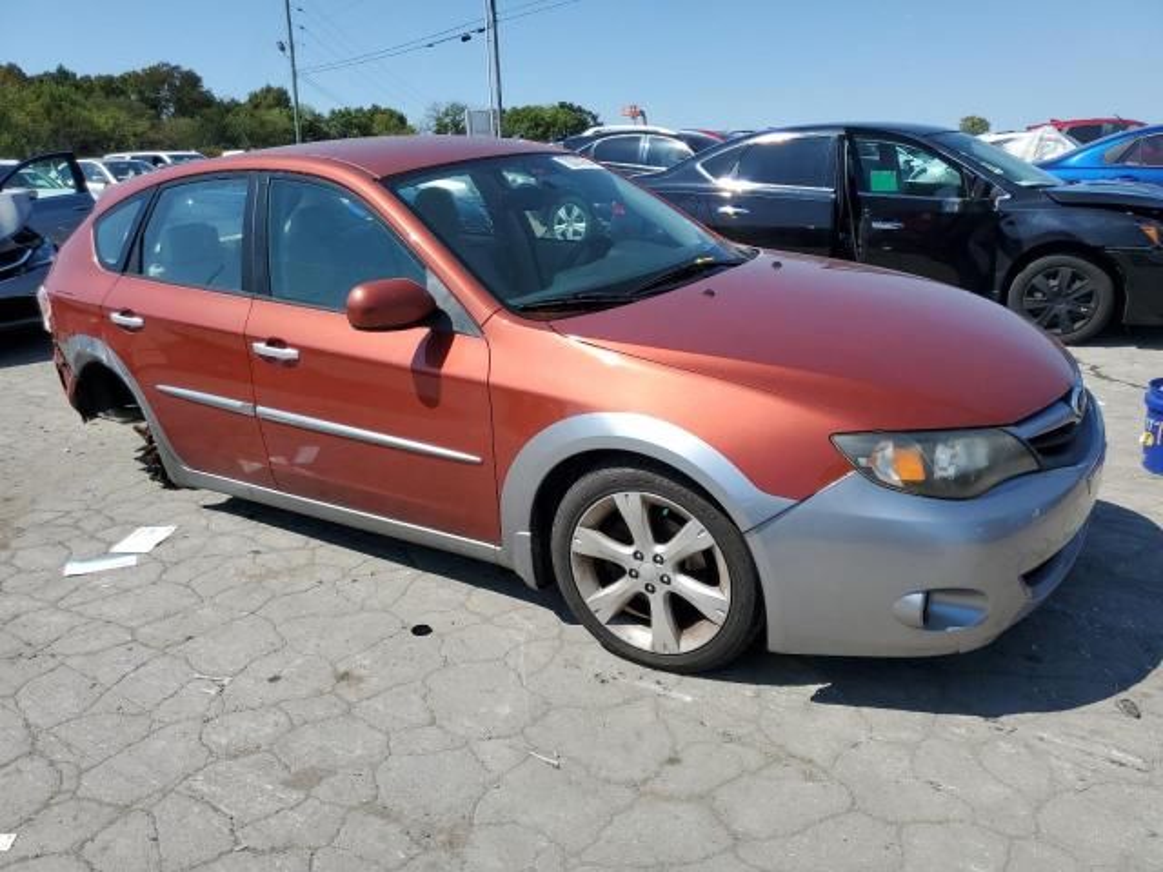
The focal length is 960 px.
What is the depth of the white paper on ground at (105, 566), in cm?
396.3
